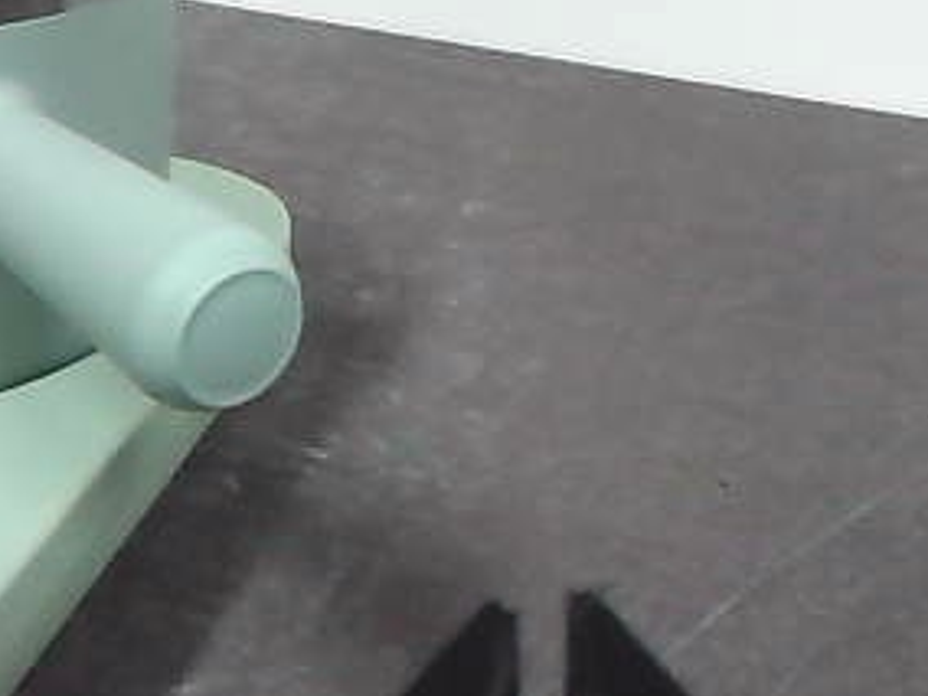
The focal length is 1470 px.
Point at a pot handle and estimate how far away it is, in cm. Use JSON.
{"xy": [109, 253], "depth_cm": 24.1}
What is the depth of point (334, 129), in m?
0.619
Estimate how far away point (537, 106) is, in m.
0.674
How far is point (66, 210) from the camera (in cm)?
25.2
